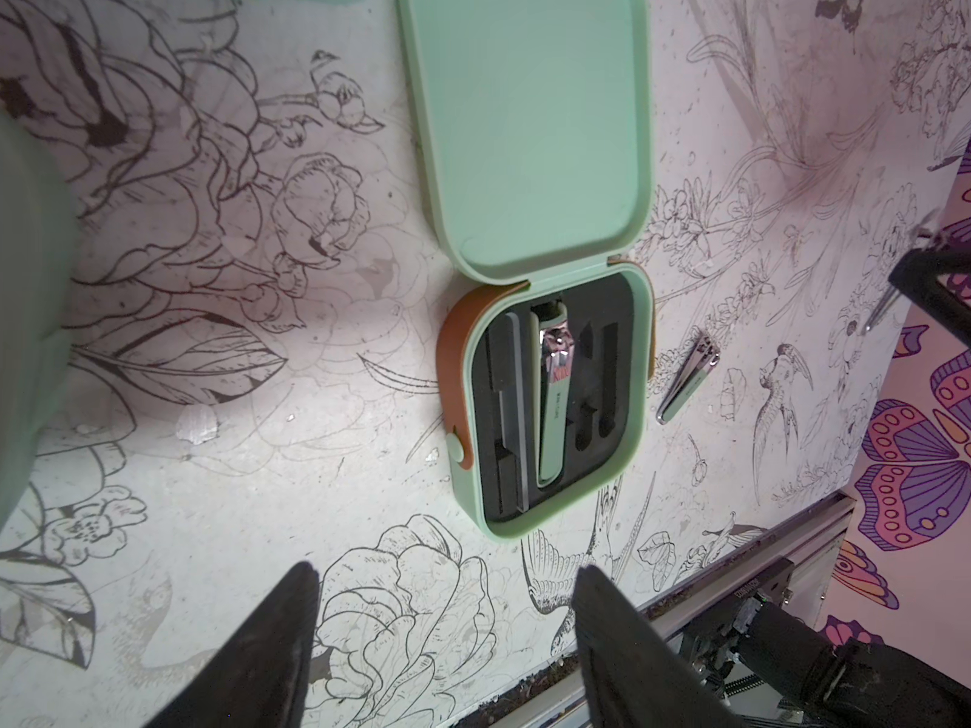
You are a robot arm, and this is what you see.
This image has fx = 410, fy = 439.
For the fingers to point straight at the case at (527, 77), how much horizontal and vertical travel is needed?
Right 2.9 cm and up 10.7 cm.
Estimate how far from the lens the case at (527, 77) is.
~14.9 cm.
